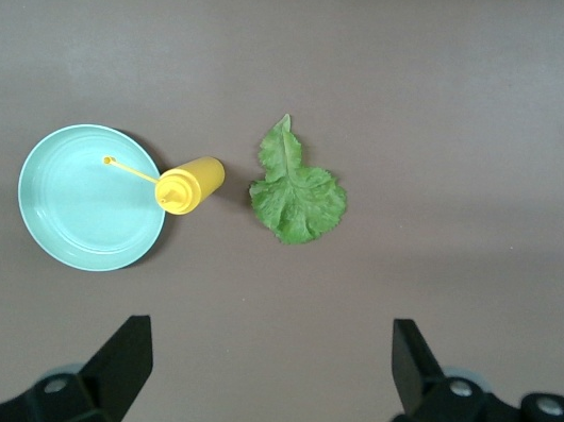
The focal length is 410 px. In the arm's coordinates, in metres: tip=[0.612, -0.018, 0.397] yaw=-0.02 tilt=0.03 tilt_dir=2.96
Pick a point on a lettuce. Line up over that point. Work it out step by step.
Lettuce: pixel (298, 191)
Where the gripper would land: (300, 190)
Gap right in the image ≈ -0.002 m
Gap up in the image ≈ -0.001 m
Image right, in the arm's axes = (cos(yaw), sin(yaw)) = (cos(-0.02), sin(-0.02)) = (1.000, -0.020)
Image up, in the arm's axes = (-sin(yaw), cos(yaw)) = (0.020, 1.000)
Move = gap right · image right + gap up · image up = -0.002 · (1.000, -0.020) + (-0.001) · (0.020, 1.000) = (-0.002, -0.001) m
Goal = tip + move = (0.612, -0.018) + (-0.002, -0.001) = (0.610, -0.019) m
Length of the move = √((-0.002)² + (-0.001)²) = 0.002 m
Lined up before the move (within 0.02 m)? 0.002 < 0.02, so yes
